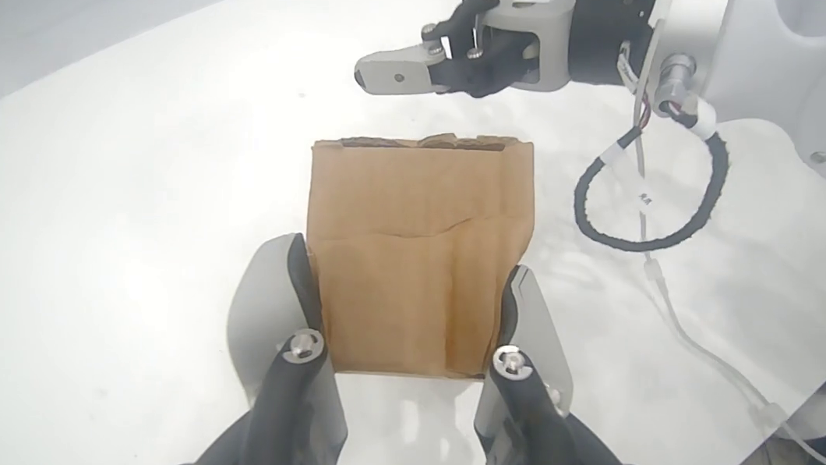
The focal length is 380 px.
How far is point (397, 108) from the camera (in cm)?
32.8
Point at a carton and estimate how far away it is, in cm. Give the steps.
Position in the image: (418, 260)
Endpoints: (307, 248), (519, 259)
Span in pixels = sqrt((519 - 307)^2 + (259 - 248)^2) = 212 px
Physical span: about 7.0 cm
Depth = focal length * physical span / span in pixels = 380 * 7.0 / 212 = 12.5 cm
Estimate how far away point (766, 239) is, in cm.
27.4
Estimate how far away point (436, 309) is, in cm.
12.0
